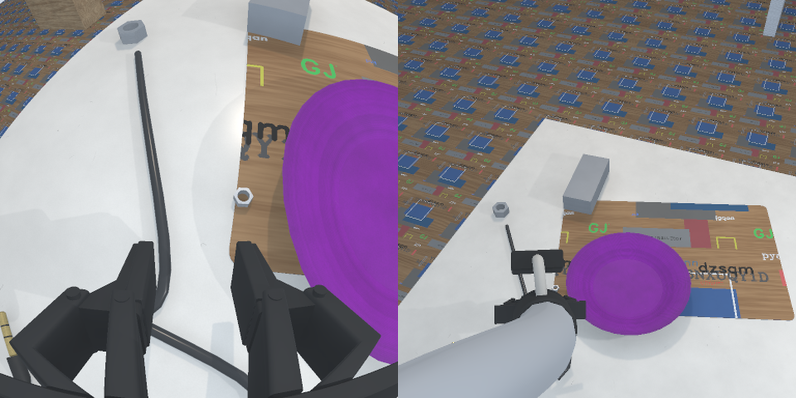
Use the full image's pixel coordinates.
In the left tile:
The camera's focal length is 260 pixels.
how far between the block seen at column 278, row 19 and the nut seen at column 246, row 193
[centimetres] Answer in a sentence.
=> The 3D distance between the block seen at column 278, row 19 and the nut seen at column 246, row 193 comes to 16.8 cm.
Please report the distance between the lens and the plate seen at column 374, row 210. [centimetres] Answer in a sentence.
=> From the viewpoint of this photo, the plate seen at column 374, row 210 is 13.4 cm away.
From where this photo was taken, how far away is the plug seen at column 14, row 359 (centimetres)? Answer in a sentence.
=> Measured from the camera, the plug seen at column 14, row 359 is 10.4 cm away.
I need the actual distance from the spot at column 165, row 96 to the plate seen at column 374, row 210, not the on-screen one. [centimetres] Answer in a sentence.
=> The Euclidean distance from the spot at column 165, row 96 to the plate seen at column 374, row 210 measures 16.4 cm.
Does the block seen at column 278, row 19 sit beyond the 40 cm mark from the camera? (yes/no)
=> No
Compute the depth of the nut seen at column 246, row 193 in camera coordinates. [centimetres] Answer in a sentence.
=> The camera sees the nut seen at column 246, row 193 at a depth of 14.4 cm.
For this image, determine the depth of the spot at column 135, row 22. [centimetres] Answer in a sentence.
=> The spot at column 135, row 22 lies at roughly 20.8 cm from the camera.
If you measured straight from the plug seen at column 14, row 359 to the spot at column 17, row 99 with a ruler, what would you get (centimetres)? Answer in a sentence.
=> The plug seen at column 14, row 359 and the spot at column 17, row 99 are 156.9 cm apart.
